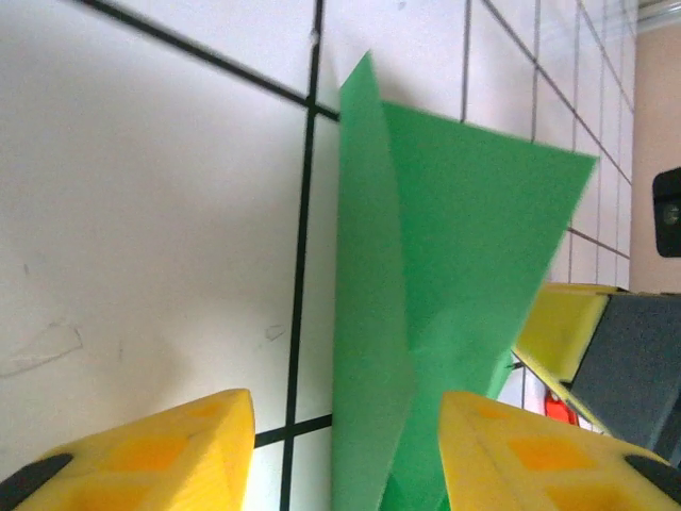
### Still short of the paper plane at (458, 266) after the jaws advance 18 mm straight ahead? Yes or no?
yes

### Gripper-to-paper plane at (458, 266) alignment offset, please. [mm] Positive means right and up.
[34, 14]

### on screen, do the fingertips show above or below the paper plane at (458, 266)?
below

